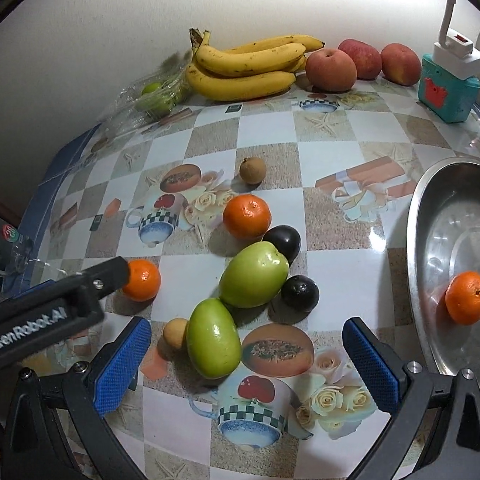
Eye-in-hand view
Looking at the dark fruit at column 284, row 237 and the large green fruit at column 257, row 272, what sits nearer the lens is the large green fruit.
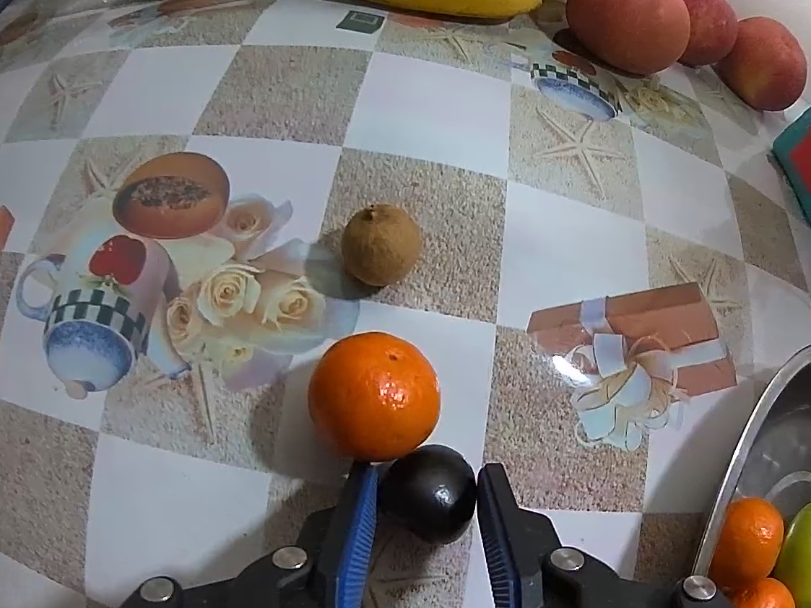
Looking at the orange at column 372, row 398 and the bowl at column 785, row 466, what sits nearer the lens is the orange.
